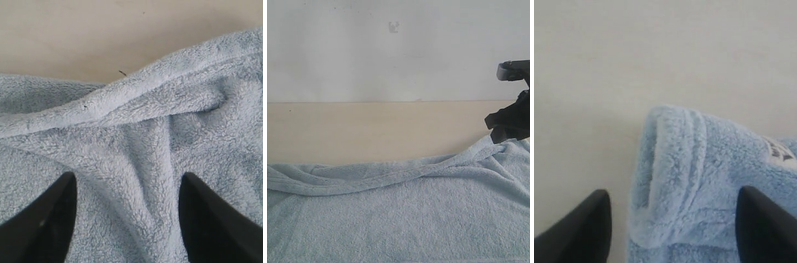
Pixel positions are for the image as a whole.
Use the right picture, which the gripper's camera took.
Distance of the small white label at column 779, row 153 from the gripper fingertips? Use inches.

2.4

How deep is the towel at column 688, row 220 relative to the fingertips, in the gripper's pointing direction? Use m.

0.019

